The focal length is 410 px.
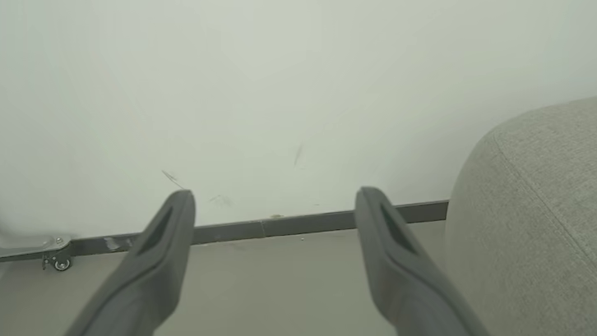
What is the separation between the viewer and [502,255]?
1.260 feet

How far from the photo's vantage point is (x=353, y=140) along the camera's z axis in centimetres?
77.9

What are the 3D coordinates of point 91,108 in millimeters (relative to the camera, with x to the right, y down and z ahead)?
(-395, -117, 764)

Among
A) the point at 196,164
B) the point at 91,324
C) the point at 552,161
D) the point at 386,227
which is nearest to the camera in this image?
the point at 91,324

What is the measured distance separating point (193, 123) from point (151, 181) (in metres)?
0.171

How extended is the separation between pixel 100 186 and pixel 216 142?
0.950 feet

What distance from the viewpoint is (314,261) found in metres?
0.817

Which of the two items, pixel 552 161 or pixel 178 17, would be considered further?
pixel 178 17

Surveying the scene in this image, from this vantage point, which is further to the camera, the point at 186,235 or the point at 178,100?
the point at 178,100

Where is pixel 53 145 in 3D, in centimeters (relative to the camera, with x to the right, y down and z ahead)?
(-50.5, -4.9, 80.4)

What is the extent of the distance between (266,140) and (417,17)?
0.315 metres

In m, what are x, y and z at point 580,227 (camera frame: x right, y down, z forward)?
(0.208, 0.045, 0.316)

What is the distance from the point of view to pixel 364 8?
0.667 metres

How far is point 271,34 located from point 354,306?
0.480 m

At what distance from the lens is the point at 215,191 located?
2.783 feet

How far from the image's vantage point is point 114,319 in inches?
2.81

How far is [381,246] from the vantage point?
95 mm

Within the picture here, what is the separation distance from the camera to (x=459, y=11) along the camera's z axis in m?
0.664

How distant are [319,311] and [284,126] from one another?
342 mm

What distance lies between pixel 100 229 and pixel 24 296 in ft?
0.738

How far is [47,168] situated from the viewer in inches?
32.76

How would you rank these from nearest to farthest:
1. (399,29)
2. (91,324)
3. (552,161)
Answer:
(91,324) → (552,161) → (399,29)

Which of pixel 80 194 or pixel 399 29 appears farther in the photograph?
pixel 80 194
